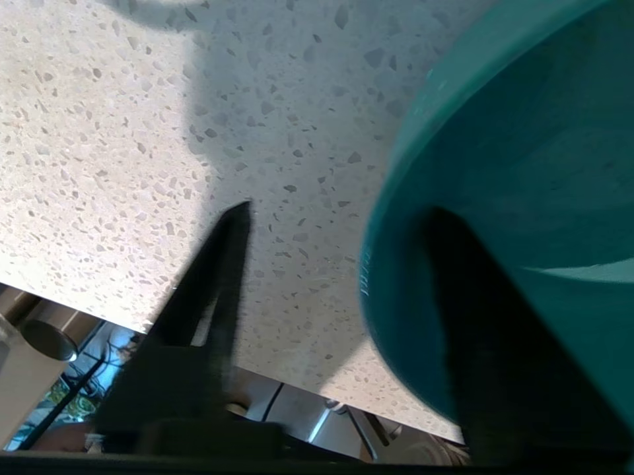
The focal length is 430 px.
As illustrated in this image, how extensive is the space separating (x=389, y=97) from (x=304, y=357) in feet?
0.399

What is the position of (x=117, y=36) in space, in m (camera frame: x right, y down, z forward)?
(-0.061, -0.062, 0.129)

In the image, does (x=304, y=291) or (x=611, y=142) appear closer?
(x=611, y=142)

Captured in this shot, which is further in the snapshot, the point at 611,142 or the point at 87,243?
the point at 87,243

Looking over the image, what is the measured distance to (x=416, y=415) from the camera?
0.205 m

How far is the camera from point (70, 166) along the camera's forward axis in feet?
0.517

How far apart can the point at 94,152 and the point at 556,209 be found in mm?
159

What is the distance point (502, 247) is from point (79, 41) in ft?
0.498

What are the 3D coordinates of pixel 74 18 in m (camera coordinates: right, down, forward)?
(-0.075, -0.068, 0.129)

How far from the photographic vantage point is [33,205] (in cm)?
17.1

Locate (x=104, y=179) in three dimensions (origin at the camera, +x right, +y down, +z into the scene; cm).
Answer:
(-8.0, -2.2, 15.8)

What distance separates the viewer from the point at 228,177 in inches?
5.91

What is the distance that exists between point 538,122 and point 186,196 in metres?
0.116

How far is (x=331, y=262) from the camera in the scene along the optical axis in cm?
16.3

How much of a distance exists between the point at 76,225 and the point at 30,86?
5.7 cm

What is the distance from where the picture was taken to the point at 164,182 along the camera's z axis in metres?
0.155

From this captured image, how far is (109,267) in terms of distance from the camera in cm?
18.4

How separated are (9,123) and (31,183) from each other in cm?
2.5

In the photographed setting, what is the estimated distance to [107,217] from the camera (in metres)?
0.169

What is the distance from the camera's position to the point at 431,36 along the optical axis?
0.115 meters
